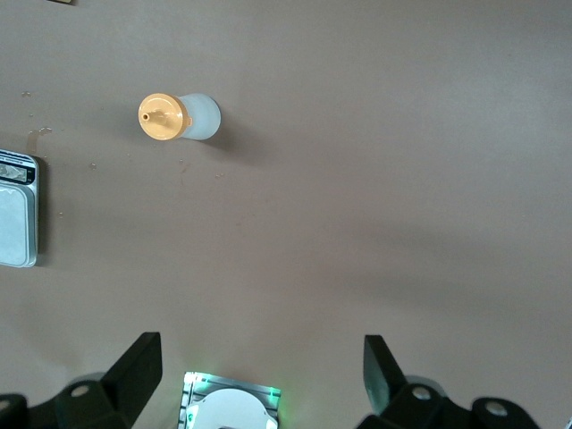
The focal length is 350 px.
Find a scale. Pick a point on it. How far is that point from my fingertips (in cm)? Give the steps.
Where the fingertips would meet: pixel (265, 342), depth ≈ 16.4 cm
Scale: pixel (19, 167), depth ≈ 56.4 cm
Forward = object depth - fingertip depth = 56.4 - 16.4 = 40.0 cm
Right of the fingertips ≈ -43.3 cm
Down from the fingertips ≈ -14.0 cm
Total distance = √(forward² + right² + down²) = √(40.0² + (-43.3)² + (-14.0)²) = 60.6 cm
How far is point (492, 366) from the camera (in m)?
0.66
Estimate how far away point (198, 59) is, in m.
0.53
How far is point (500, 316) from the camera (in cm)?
63.1
